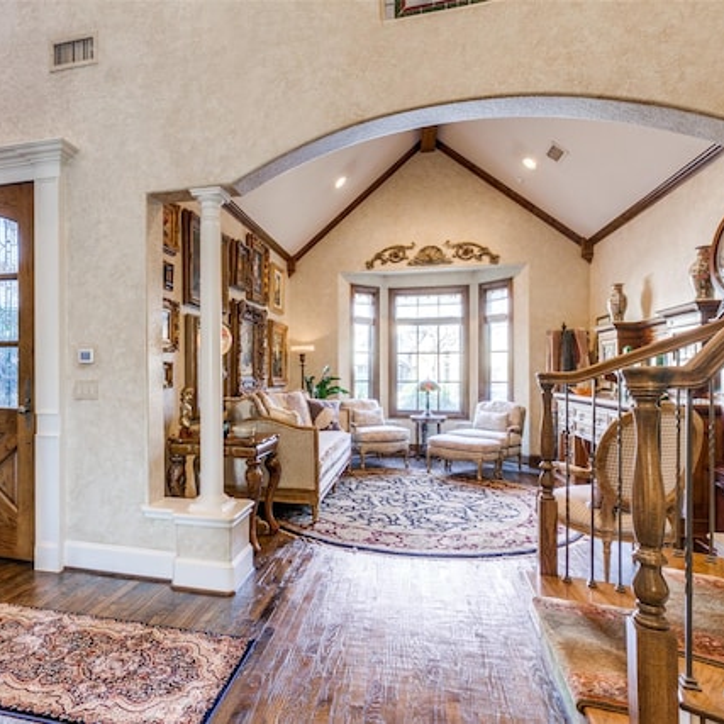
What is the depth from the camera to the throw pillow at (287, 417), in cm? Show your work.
Opposite edges: (269, 411), (300, 419)
Real size parallel to the image plane: about 29.2 cm
Size in the image = sqrt((300 - 269)^2 + (419 - 411)^2) = 32 px
Focal length: about 500 px
Depth = focal length * real size / size in the image = 500 * 29.2 / 32 = 456.2 cm
